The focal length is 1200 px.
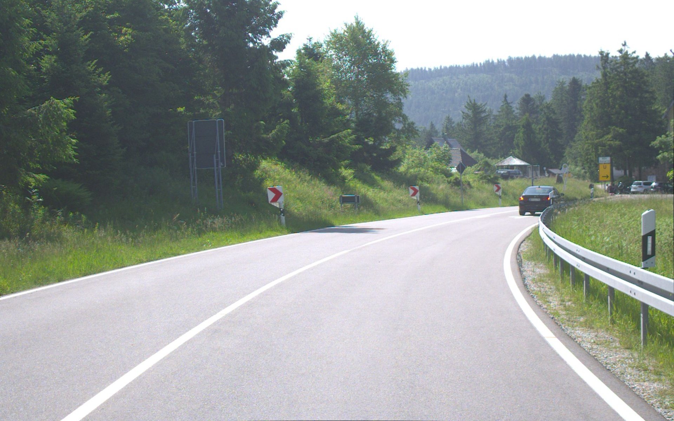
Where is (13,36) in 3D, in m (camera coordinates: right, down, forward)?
(-8.03, -4.23, 30.08)

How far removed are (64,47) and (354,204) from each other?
2088cm

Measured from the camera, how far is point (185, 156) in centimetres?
4432

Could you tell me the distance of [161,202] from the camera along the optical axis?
3768 centimetres

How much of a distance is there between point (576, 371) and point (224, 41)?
38820mm

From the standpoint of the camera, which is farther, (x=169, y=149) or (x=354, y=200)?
(x=354, y=200)

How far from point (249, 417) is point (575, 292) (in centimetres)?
1039

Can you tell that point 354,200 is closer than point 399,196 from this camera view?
Yes

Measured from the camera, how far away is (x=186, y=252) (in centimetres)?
2764

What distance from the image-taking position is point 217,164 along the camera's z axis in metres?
40.5

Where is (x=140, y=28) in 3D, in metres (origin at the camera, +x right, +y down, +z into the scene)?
(-6.68, -6.10, 41.52)

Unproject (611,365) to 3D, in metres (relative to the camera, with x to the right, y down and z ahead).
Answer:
(2.50, 1.43, 10.88)

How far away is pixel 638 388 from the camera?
31.4ft

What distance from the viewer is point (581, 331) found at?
43.9ft

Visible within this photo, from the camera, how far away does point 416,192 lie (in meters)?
69.8

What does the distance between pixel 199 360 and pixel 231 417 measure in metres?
2.42

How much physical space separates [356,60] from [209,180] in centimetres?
3555

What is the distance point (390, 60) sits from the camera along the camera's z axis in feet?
259

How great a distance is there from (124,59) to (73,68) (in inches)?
196

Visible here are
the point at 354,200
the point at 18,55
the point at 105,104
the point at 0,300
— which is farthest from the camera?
the point at 354,200

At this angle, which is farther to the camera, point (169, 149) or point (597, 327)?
point (169, 149)

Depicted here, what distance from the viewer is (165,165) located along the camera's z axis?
4565cm

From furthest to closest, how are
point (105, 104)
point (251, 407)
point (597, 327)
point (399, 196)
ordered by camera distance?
1. point (399, 196)
2. point (105, 104)
3. point (597, 327)
4. point (251, 407)
